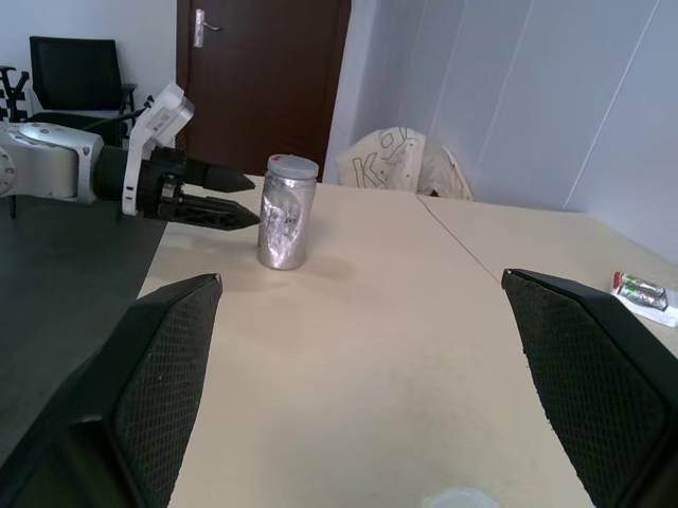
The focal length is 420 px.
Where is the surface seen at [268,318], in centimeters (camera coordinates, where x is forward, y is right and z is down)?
(36.1, -5.4, 5.8)

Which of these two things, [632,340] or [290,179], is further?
[290,179]

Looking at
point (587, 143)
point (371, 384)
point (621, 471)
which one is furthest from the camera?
point (587, 143)

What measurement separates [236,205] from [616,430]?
354 mm

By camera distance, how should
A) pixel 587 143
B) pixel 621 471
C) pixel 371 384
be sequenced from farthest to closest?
1. pixel 587 143
2. pixel 371 384
3. pixel 621 471

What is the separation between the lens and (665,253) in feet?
2.405

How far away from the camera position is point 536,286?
8.8 cm

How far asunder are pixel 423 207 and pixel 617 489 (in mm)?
671

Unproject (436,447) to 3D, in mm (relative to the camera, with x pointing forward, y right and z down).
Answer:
(270, 69, 129)

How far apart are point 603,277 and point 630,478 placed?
631 mm

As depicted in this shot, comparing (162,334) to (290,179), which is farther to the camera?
(290,179)

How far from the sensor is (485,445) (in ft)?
0.912

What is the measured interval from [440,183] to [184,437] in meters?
1.337

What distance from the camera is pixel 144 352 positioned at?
0.208 ft

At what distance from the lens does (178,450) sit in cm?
7.3

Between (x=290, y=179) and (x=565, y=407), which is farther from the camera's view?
(x=290, y=179)

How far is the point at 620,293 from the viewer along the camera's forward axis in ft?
1.687

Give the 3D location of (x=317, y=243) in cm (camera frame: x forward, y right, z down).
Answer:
(50.9, -1.7, -0.9)

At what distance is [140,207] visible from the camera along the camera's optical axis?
35.8 centimetres

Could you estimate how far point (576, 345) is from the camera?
0.074 metres

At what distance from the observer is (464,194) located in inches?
50.88

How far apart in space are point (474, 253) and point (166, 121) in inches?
16.74

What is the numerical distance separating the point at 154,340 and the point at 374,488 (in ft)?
0.705
